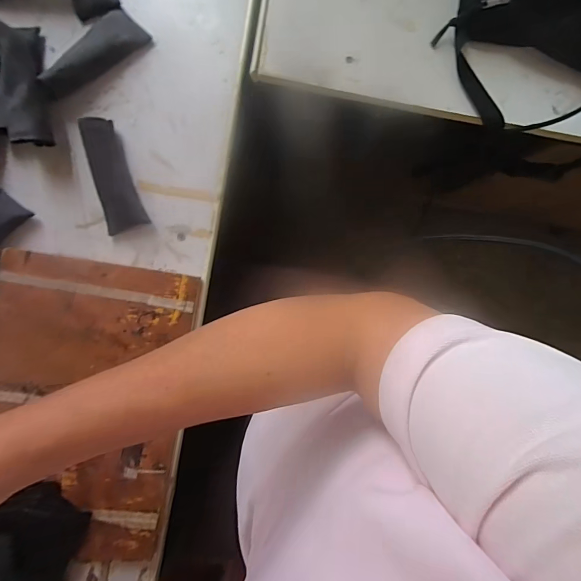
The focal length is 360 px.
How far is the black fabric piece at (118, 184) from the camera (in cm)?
34.8
